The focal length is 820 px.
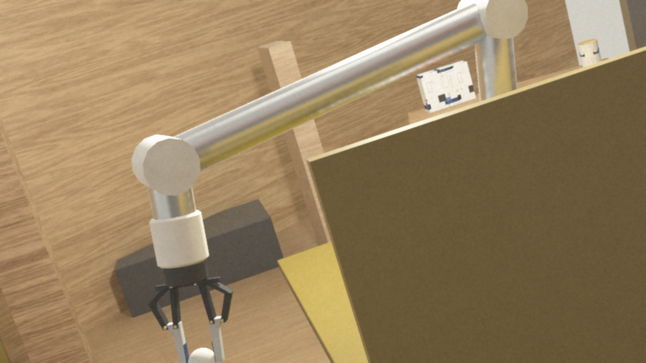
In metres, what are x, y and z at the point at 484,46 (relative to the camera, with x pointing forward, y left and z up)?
(1.240, -0.244, 0.205)

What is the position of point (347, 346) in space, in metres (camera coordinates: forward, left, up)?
(1.558, -0.046, -0.314)

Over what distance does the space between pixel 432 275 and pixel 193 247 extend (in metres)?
0.343

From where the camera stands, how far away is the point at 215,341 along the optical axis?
1114 millimetres

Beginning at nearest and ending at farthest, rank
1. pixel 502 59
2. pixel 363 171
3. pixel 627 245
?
pixel 363 171
pixel 627 245
pixel 502 59

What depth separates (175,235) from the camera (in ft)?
3.523

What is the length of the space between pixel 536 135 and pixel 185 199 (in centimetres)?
46.2

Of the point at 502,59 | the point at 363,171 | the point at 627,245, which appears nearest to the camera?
the point at 363,171

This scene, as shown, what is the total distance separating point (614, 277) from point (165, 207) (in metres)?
0.566

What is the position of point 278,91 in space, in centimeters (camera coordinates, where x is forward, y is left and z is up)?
(113.8, 6.2, 12.6)

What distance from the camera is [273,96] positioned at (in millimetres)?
1129

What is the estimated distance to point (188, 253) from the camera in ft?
3.541

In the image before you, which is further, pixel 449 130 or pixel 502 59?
pixel 502 59

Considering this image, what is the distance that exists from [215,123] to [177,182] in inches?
3.87

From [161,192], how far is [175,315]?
6.98 inches

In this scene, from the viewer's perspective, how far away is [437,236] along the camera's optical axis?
899 mm

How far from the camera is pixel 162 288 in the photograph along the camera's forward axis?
111.7 centimetres

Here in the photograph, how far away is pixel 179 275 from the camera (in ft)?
3.559

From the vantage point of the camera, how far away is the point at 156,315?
1.119 meters

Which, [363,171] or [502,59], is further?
[502,59]

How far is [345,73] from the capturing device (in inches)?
45.34

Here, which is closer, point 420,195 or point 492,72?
point 420,195

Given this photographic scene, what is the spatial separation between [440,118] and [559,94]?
138 mm
